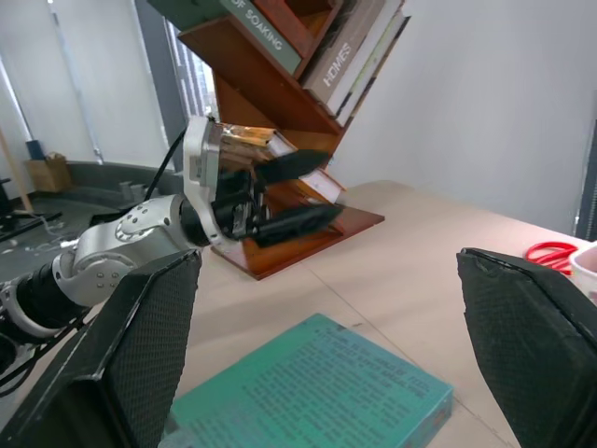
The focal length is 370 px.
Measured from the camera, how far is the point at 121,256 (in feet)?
1.017

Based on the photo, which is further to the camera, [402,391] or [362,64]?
[362,64]

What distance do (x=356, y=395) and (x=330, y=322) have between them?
9.5cm

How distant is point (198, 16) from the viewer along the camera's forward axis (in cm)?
46.7

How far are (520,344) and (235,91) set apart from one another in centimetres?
63.6

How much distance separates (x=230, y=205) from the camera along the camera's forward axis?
319mm

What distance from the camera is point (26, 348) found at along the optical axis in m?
0.336

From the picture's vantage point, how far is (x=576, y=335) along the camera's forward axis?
0.060 metres

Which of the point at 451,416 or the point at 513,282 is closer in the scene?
the point at 513,282

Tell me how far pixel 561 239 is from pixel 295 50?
46.0cm

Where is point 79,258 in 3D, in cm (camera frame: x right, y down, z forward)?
(-18.5, 2.9, 31.4)

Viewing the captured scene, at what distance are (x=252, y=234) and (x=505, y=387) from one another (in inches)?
10.47

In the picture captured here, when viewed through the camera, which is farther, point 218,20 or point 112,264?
point 218,20

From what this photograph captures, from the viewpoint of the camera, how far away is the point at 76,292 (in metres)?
0.321

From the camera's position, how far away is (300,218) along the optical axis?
33.3 cm

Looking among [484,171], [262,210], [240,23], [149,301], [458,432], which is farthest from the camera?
[484,171]

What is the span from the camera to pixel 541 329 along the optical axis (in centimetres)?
6.6

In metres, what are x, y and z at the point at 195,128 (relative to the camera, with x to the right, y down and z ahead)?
(-0.076, -0.074, 0.282)

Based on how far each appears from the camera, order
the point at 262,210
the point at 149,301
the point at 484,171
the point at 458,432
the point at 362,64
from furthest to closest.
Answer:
the point at 484,171
the point at 362,64
the point at 262,210
the point at 458,432
the point at 149,301

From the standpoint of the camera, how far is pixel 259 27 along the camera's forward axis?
456 mm

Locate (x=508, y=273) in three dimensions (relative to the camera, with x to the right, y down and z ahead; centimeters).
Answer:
(4.6, 1.0, 7.8)

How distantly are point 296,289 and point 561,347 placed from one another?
446mm

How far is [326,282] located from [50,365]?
458 millimetres
